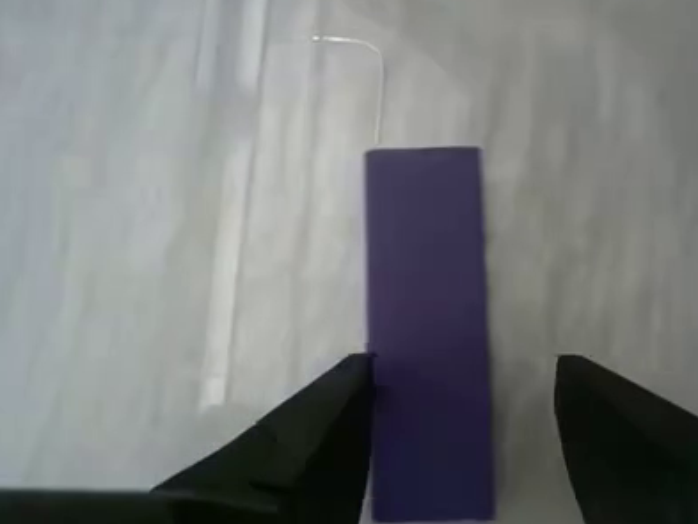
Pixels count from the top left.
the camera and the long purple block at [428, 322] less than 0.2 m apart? Yes.
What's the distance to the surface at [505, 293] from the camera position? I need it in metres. The surface at [505, 293] sits about 0.129 m away.
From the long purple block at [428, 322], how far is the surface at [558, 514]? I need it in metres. 0.050 m
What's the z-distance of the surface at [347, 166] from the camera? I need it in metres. Its depth is about 0.138 m.
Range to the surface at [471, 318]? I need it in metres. I'd say 0.127 m.
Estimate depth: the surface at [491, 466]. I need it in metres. Around 0.121 m.
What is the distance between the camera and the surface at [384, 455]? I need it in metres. Roughly 0.123 m from the viewpoint.
